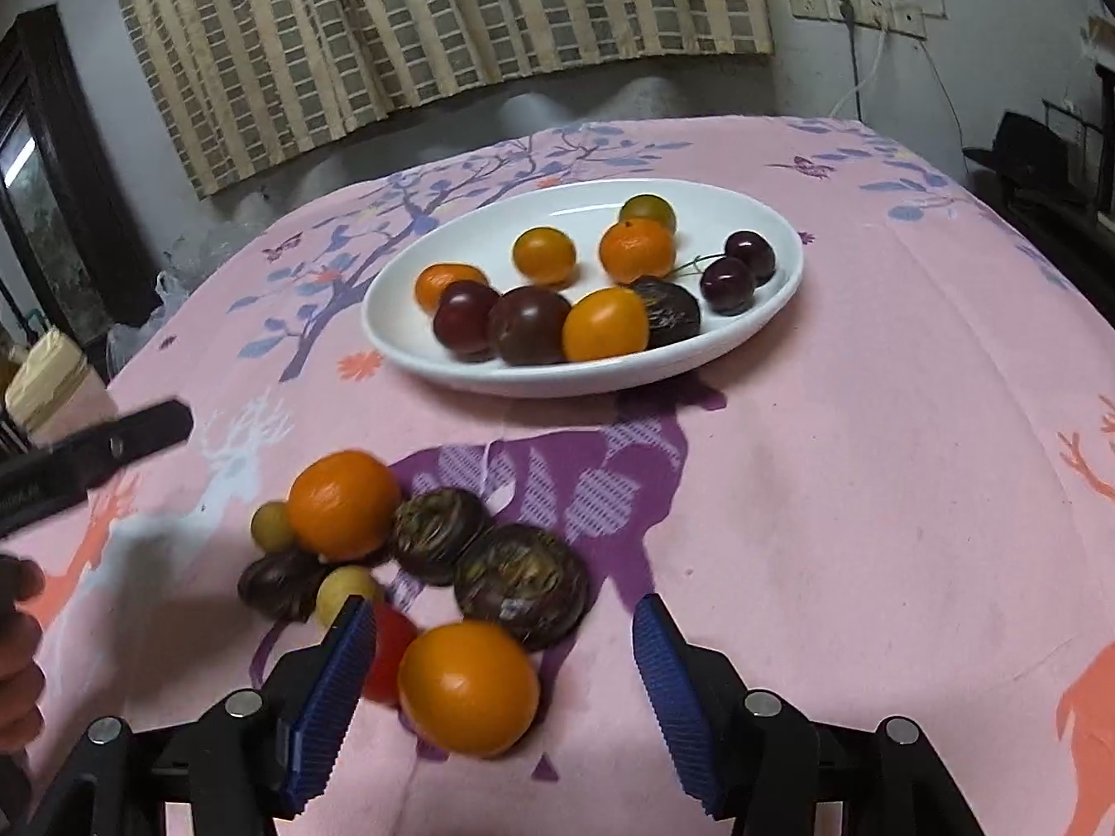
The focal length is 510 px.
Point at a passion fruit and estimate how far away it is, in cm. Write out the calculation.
Pixel: (522, 582)
Opposite edges: (467, 552), (583, 615)
Size in pixels = √((583 - 467)² + (615 - 552)²) = 132 px
Physical size ≈ 4.1 cm
Depth = focal length · physical size / size in pixels = 510 · 4.1 / 132 = 15.8 cm
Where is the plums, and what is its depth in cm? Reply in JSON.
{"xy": [504, 322], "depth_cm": 21.5}
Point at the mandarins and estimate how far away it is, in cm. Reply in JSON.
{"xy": [636, 250], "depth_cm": 24.8}
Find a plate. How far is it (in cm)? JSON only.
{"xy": [777, 301], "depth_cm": 18.3}
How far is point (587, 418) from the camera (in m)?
0.213
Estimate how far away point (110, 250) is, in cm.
111.5
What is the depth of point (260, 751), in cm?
6.7
